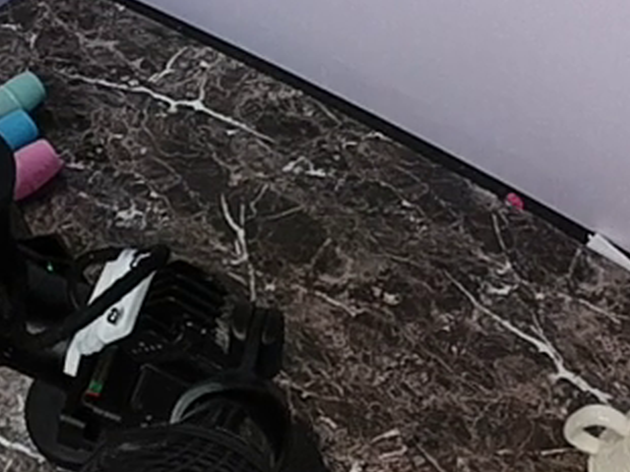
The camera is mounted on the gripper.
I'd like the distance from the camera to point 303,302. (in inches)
24.5 inches
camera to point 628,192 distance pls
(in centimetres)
63.9 centimetres
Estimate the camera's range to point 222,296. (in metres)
0.287 metres
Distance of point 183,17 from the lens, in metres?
0.849 metres
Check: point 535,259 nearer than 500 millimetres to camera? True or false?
false
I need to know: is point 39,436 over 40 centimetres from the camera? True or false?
true
